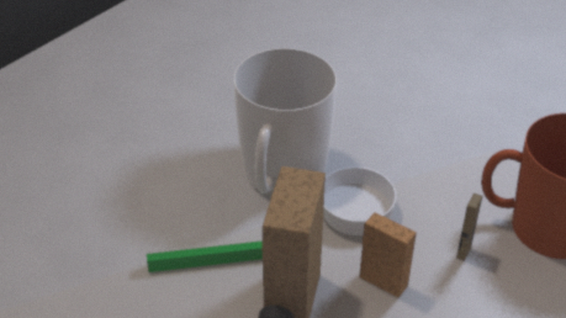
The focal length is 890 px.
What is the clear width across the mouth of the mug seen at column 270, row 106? 3.7 inches
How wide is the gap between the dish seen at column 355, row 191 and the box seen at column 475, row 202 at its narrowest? 2.8 inches
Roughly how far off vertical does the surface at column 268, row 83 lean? 2 degrees
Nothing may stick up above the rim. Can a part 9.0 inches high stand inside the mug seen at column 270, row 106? nope
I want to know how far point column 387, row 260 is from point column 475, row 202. 3.7 inches
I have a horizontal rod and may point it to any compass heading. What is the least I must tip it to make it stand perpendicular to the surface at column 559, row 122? 2 degrees
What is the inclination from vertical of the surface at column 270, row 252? 0 degrees
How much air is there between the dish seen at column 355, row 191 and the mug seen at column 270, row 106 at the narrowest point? 0.4 inches
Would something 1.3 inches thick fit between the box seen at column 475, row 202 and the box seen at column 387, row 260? yep
